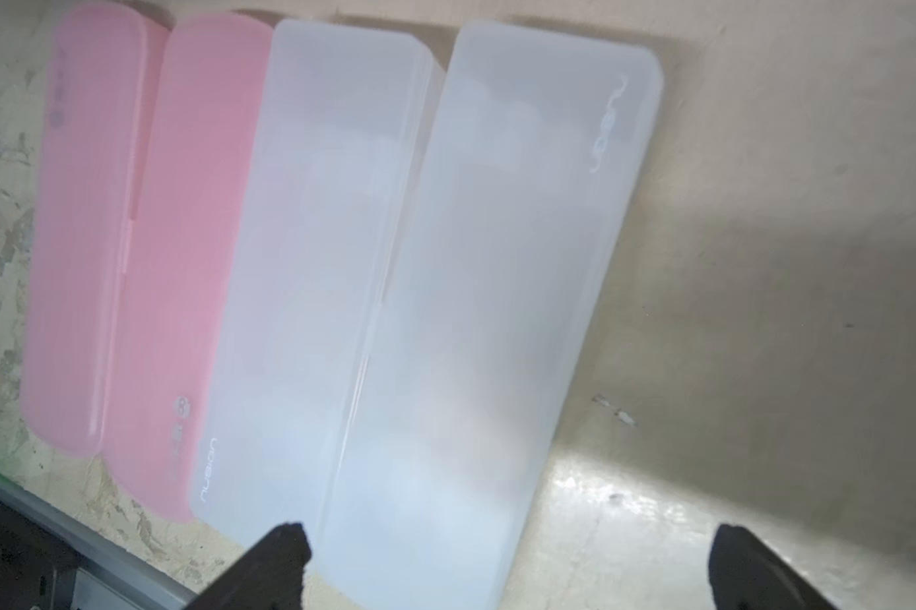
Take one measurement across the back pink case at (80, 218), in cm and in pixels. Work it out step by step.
Real size ≈ 21.8 cm
Edges: (45, 440), (115, 3)
Size in pixels = √((115 - 45)² + (440 - 3)²) = 443 px
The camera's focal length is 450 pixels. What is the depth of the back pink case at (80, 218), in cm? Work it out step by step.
Depth = focal length × real size / size in pixels = 450 × 21.8 / 443 = 22.1 cm
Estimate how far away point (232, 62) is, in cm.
19.9
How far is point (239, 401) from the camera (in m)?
0.199
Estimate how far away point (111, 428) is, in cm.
22.6
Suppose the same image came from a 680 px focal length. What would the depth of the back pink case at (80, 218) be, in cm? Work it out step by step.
Depth = focal length × real size / size in pixels = 680 × 21.8 / 443 = 33.5 cm
